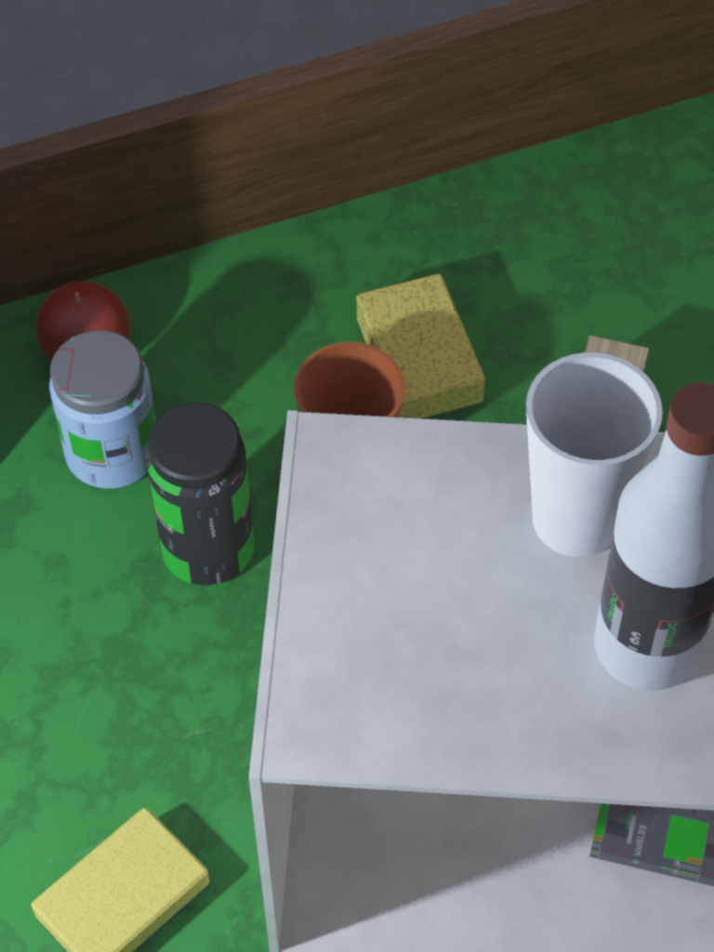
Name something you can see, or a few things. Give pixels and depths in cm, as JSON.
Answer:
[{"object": "bottle", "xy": [663, 555], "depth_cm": 104.0}]

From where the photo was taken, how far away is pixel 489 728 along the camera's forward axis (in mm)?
1146

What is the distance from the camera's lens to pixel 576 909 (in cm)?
137.5

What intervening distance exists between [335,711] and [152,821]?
0.282 m

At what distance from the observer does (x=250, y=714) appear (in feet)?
4.783

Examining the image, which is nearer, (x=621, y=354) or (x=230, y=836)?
(x=230, y=836)

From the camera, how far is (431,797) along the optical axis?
55.83 inches

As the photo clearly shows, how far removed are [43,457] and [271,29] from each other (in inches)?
54.22

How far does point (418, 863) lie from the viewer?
1.393 metres

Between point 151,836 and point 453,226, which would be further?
point 453,226

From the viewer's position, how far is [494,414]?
1590 mm

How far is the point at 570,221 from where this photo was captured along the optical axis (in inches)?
66.45

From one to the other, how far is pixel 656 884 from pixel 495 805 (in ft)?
0.386

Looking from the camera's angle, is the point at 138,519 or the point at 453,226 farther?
the point at 453,226

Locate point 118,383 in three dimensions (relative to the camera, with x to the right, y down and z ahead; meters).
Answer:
(-0.166, -0.064, 1.471)

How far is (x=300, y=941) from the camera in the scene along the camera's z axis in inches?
53.75

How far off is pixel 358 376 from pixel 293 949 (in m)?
0.421

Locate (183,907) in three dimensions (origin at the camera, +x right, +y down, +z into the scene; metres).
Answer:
(-0.113, 0.282, 1.378)
